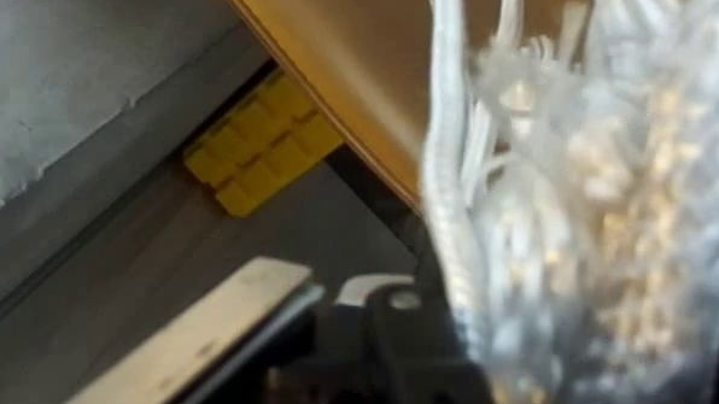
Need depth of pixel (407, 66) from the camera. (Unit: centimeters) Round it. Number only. 45
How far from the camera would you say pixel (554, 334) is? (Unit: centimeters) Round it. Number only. 13
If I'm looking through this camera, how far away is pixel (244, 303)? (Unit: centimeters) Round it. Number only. 13
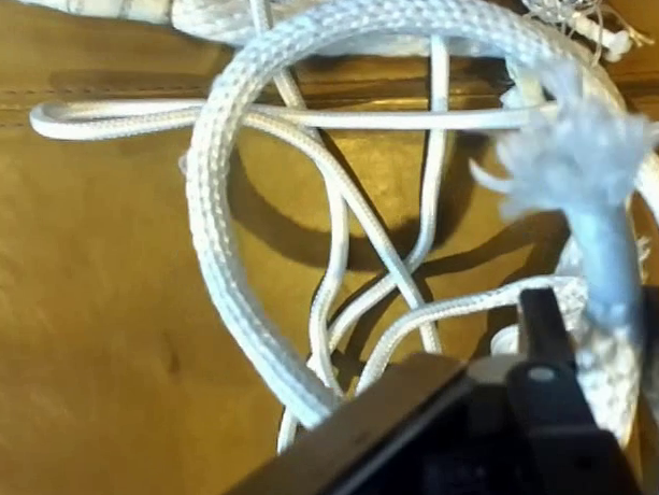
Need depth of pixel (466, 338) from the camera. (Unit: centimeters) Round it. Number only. 34
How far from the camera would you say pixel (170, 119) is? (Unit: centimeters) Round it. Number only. 31
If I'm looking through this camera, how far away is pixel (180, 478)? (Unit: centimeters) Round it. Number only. 37
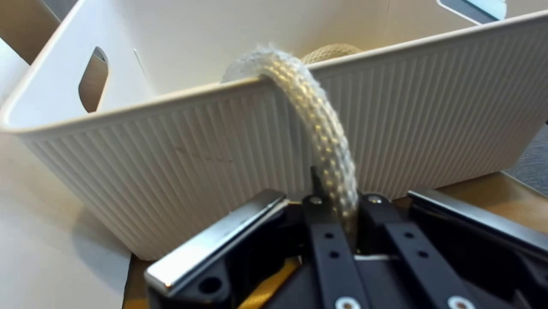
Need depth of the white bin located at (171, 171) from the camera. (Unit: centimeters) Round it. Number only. 20
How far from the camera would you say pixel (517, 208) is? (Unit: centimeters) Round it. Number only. 27
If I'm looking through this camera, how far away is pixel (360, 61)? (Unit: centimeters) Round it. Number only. 17
